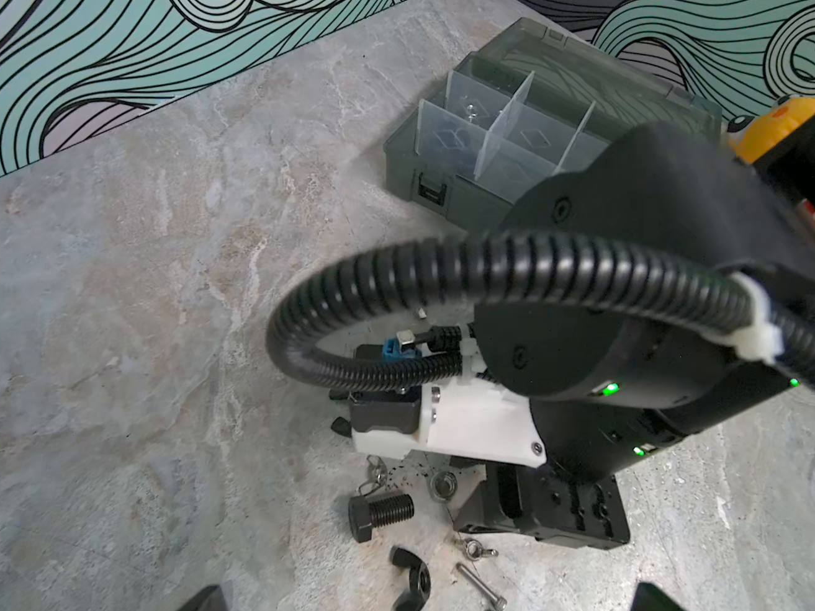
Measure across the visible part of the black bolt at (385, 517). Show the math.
Physical span ≈ 4.1 cm
Edge pixels: (349, 519), (411, 517)
Apparent span = √((411 - 349)² + (519 - 517)²) = 62 px
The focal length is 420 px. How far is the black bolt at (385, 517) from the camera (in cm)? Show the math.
Depth = focal length · physical span / apparent span = 420 · 4.1 / 62 = 27.8 cm
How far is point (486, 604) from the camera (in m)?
0.268
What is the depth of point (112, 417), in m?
0.287
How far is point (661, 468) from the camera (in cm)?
32.8
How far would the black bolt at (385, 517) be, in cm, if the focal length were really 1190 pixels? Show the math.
Depth = focal length · physical span / apparent span = 1190 · 4.1 / 62 = 78.7 cm
